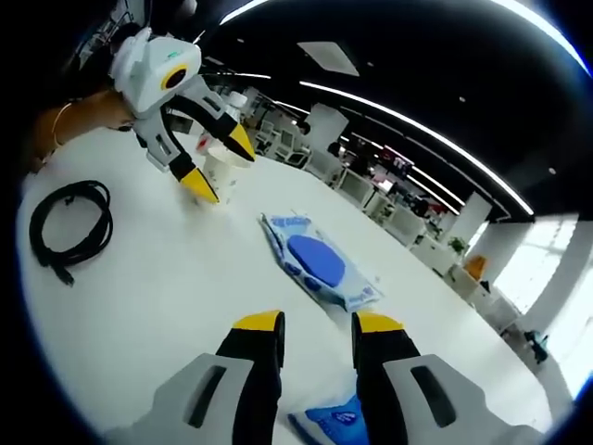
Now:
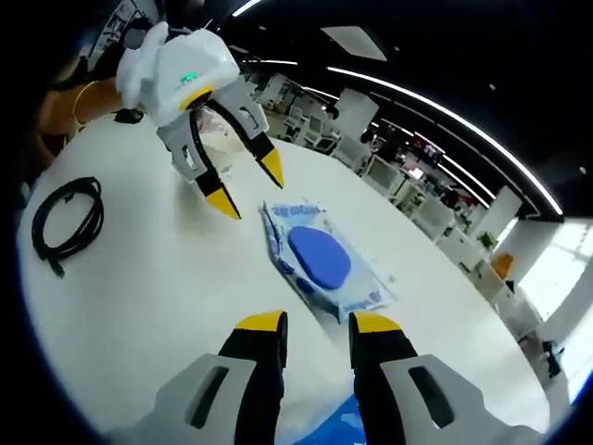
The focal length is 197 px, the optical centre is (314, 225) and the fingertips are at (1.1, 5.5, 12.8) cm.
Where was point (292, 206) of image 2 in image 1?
[287, 217]
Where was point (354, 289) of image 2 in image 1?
[351, 286]
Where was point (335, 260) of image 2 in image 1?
[331, 262]
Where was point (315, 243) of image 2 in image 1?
[312, 249]
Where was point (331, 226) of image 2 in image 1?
[322, 235]
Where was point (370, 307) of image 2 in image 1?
[365, 300]
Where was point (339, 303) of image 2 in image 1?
[344, 296]
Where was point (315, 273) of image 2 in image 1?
[317, 274]
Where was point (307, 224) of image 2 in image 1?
[302, 233]
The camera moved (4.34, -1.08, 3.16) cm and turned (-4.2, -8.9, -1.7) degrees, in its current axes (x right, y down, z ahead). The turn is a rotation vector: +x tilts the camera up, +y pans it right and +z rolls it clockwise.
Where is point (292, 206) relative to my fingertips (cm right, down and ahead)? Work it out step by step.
In image 1: (287, 217)
Lens distortion: small
With the camera's turn undone = (287, 217) rotated by (4.2, 8.9, 1.7) degrees = (318, 202)
Disparity in x = 318 - 292 = 26 px
Pixels from centre = 318 - 314 = 4 px
Depth = (focal length * move right - pixels from centre * move ahead) / disparity = (197 * 4.34 - 4 * 3.16) / 26 = (854.98 - 12.64) / 26 = 842.34 / 26 = 32.4 cm
Right of the camera = (x - centre x) * depth / focal length = (292 - 314) * 32.4 / 197 = -3.6 cm
Down from the camera = (y - centre y) * depth / focal length = (206 - 225) * 32.4 / 197 = -3.1 cm
From the fingertips = (right, down, depth) - fingertips = (-3.6, -3.1, 32.4) - (1.1, 5.5, 12.8) = (-4.7, -8.6, 19.6) cm
Is that point where the fingertips would close? no
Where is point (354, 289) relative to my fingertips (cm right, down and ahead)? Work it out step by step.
In image 1: (351, 286)
Lens distortion: small
With the camera's turn undone = (351, 286) rotated by (4.2, 8.9, 1.7) degrees = (381, 274)
Disparity in x = 381 - 354 = 27 px
Pixels from centre = 381 - 314 = 67 px
Depth = (focal length * move right - pixels from centre * move ahead) / disparity = (197 * 4.34 - 67 * 3.16) / 27 = (854.98 - 211.72) / 27 = 643.26 / 27 = 23.8 cm
Right of the camera ≈ 5.0 cm
Down from the camera ≈ 8.1 cm
From the fingertips = (right, down, depth) - fingertips = (5.0, 8.1, 23.8) - (1.1, 5.5, 12.8) = (3.9, 2.6, 11.0) cm
Is that point where the fingertips would close? no
